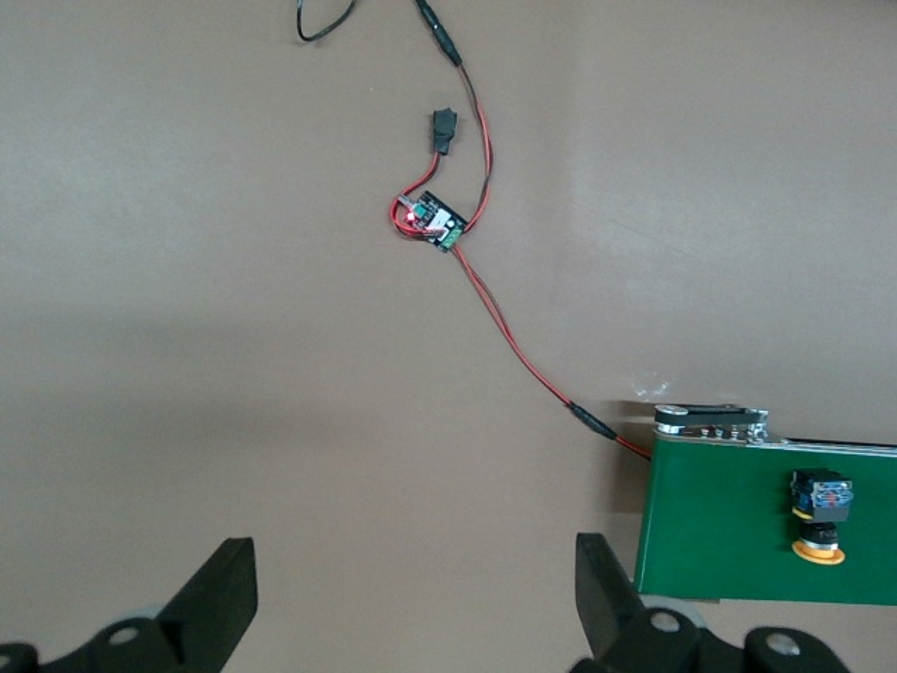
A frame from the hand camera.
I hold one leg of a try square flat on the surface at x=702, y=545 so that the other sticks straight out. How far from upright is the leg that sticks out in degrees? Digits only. 3
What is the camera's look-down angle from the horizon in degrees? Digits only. 82
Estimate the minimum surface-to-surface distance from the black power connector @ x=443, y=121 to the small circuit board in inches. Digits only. 1.4
